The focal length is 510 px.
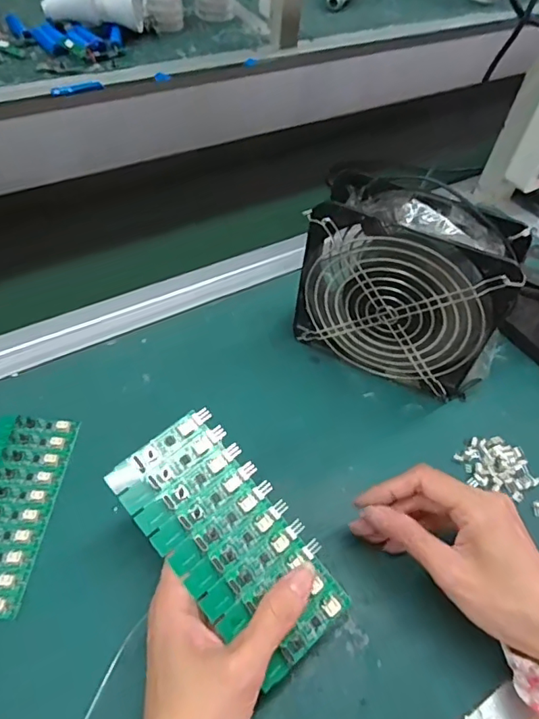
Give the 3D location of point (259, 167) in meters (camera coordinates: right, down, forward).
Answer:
(-0.021, -0.390, 1.036)

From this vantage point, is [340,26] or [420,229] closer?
[420,229]

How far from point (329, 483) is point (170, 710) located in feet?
0.608

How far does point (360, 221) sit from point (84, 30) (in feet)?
2.363

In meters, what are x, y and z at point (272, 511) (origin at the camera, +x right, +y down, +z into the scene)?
(0.002, 0.085, 0.288)

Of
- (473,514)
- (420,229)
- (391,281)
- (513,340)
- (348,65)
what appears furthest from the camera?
(348,65)

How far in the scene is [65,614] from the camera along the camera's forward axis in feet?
1.247

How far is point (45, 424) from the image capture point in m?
0.395

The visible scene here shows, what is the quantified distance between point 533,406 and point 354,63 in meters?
0.537

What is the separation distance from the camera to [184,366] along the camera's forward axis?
438 millimetres

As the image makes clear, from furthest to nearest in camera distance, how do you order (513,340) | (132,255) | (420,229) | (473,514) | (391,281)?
(132,255)
(513,340)
(391,281)
(420,229)
(473,514)

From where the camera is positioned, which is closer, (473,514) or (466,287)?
(473,514)

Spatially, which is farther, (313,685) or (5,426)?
(5,426)

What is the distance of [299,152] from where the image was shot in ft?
3.330

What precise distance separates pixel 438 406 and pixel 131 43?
2.524 feet

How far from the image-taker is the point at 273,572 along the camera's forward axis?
0.279 meters

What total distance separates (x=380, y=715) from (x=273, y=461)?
172 millimetres

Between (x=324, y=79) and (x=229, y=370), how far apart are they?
50.4cm

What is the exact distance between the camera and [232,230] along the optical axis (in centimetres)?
109.5

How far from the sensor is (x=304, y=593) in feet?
0.866

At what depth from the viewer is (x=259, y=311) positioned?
0.473m

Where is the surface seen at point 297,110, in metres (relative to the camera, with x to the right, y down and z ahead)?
(0.041, -0.363, 0.741)

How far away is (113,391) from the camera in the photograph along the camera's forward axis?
423 mm
